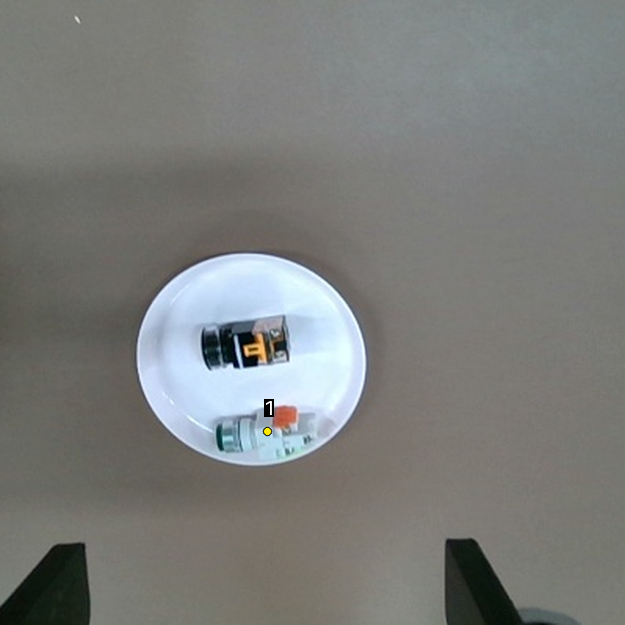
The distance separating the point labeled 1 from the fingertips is 328 mm.
